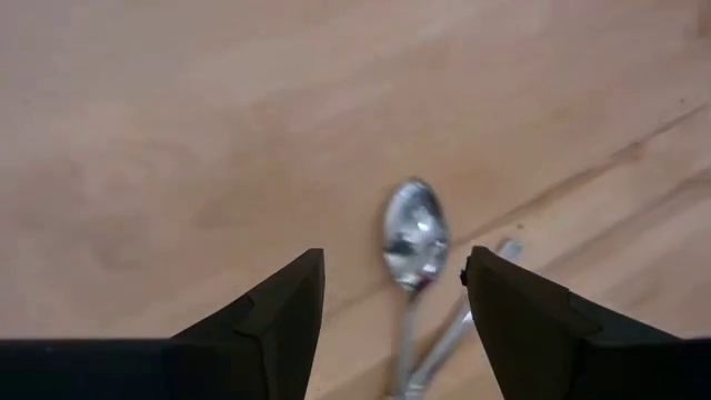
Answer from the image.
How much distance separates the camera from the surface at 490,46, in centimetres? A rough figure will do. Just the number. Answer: 20
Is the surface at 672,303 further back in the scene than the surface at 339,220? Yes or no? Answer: Yes
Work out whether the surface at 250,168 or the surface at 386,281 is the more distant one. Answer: surface at 386,281
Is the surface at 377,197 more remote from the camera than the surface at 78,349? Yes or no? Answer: Yes
